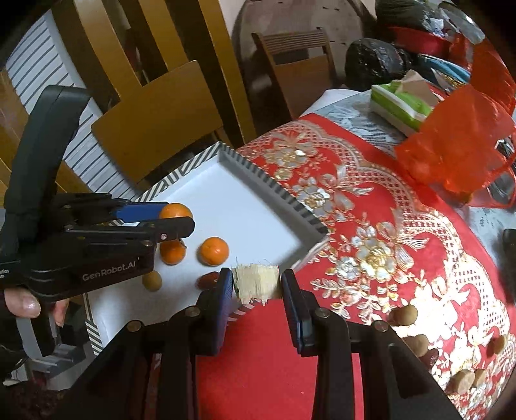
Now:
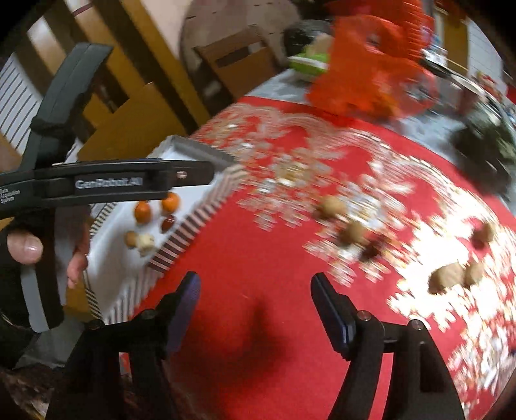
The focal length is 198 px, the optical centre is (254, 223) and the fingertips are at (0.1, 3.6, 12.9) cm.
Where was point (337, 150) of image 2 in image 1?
[419, 236]
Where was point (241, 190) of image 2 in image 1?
[315, 265]
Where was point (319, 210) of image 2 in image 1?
[394, 313]
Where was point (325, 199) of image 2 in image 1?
[403, 303]
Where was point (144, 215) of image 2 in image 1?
[175, 256]
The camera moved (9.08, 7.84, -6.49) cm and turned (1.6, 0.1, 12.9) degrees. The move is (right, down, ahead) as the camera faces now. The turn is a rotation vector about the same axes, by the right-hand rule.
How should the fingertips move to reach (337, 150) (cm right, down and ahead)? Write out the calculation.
Match in image 1: (419, 236)
Lens distortion: too large to triangulate
Depth by eye ~ 25.1 cm
Right of the camera ~ 11.8 cm
Down from the camera ~ -10.3 cm
From the fingertips = (right, down, depth) - fingertips = (11.8, -10.3, 25.1) - (0.1, 3.6, 12.9) = (11.7, -13.9, 12.2) cm
If I closed now, would that point be between the fingertips? no
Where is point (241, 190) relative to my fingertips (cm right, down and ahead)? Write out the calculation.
Match in image 1: (315, 265)
Lens distortion: small
Corrected for the turn = (315, 265) rotated by (-1.6, -0.1, -12.9) degrees = (323, 256)
Disparity in x = 323 - 241 = 82 px
Pixels from centre = 323 - 254 = 69 px
Depth = (focal length * move right - pixels from centre * move ahead) / disparity = (198 * 9.08 - 69 * (-6.49)) / 82 = (1797.84 - (-447.81)) / 82 = 2245.65 / 82 = 27.4 cm
Right of the camera = (x - centre x) * depth / focal length = (241 - 254) * 27.4 / 198 = -1.8 cm
Down from the camera = (y - centre y) * depth / focal length = (190 - 223) * 27.4 / 198 = -4.6 cm
From the fingertips = (right, down, depth) - fingertips = (-1.8, -4.6, 27.4) - (0.1, 3.6, 12.9) = (-1.9, -8.2, 14.5) cm
If I closed now, would that point be between the fingertips? no
